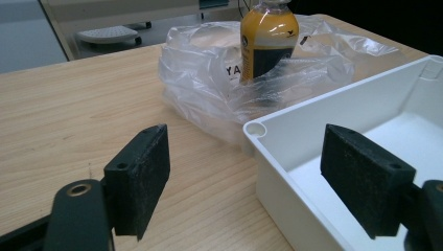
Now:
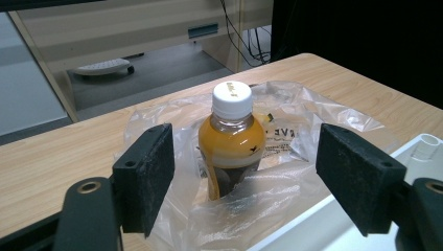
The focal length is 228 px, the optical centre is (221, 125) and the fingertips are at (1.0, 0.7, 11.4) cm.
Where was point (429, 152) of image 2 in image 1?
[437, 70]
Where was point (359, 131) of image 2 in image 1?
[374, 56]
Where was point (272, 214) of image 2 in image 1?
[303, 86]
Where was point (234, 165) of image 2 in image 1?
[273, 46]
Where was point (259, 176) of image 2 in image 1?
[292, 59]
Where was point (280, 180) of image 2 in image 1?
[311, 63]
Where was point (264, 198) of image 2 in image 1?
[296, 76]
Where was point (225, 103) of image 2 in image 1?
out of view
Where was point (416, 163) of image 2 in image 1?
[423, 83]
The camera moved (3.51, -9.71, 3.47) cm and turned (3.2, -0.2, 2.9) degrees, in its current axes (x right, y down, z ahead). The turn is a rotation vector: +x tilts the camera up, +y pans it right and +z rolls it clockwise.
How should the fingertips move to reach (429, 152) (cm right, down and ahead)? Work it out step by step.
Match in image 1: (437, 70)
Lens distortion: small
With the camera's turn undone = (437, 70) rotated by (-3.2, 0.2, -2.9) degrees = (433, 72)
Parallax in y = 72 - 152 = -80 px
Pixels from centre = 72 - 125 = -53 px
Depth = (focal length * move down - pixels from centre * move ahead) / parallax = (228 * (-9.71) - (-53) * 3.47) / (-80) = (-2213.88 - (-183.91)) / (-80) = -2029.97 / (-80) = 25.4 cm
Right of the camera ~ 23.5 cm
Down from the camera ~ 3.0 cm
Offset = (right, down, depth) - fingertips = (23.5, 3.0, 25.4) - (1.0, 0.7, 11.4) = (22.5, 2.3, 14.0) cm
If I closed now, would that point be between the fingertips? no
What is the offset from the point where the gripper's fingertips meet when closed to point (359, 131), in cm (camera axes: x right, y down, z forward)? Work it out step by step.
Match in image 1: (374, 56)
Lens distortion: small
With the camera's turn undone = (374, 56) rotated by (-3.2, 0.2, -2.9) degrees = (369, 62)
Parallax in y = 62 - 131 = -69 px
Pixels from centre = 62 - 125 = -63 px
Depth = (focal length * move down - pixels from centre * move ahead) / parallax = (228 * (-9.71) - (-63) * 3.47) / (-69) = (-2213.88 - (-218.61)) / (-69) = -1995.27 / (-69) = 28.9 cm
Right of the camera ~ 17.7 cm
Down from the camera ~ 0.7 cm
Offset = (right, down, depth) - fingertips = (17.7, 0.7, 28.9) - (1.0, 0.7, 11.4) = (16.7, 0.0, 17.5) cm
If I closed now, would that point be between the fingertips? no
